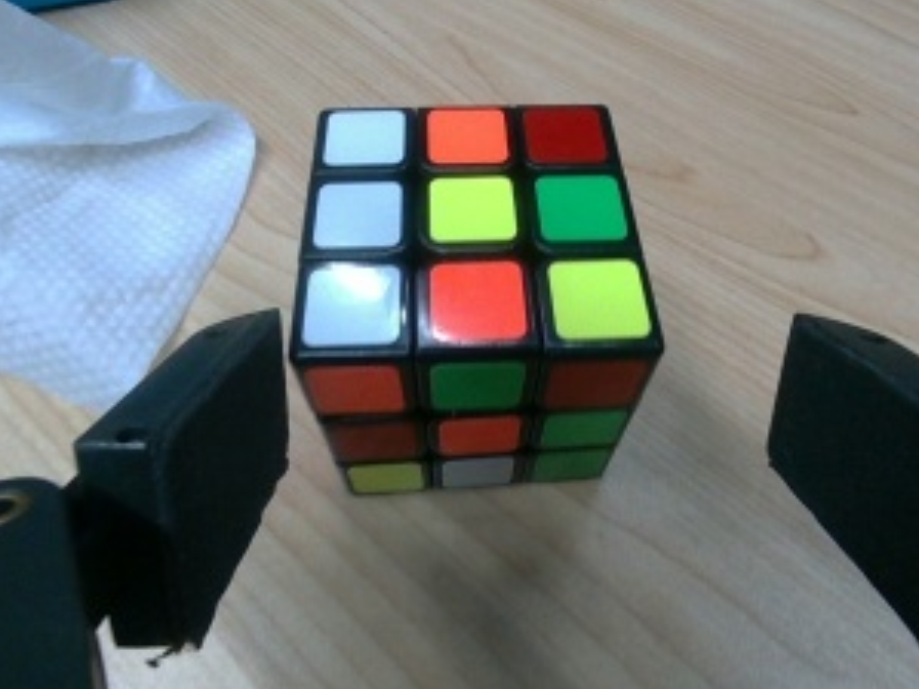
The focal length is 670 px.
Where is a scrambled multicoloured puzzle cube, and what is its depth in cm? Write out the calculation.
Pixel: (474, 352)
Opposite edges: (295, 302), (649, 296)
Apparent span = √((649 − 295)² + (302 − 296)²) = 354 px
Actual span ≈ 4.8 cm
Depth = focal length × actual span / apparent span = 670 × 4.8 / 354 = 9.1 cm
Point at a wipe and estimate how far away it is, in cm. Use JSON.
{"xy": [32, 179], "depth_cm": 19.0}
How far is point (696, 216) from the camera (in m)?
0.19
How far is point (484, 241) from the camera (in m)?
0.09
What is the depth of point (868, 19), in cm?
24.2
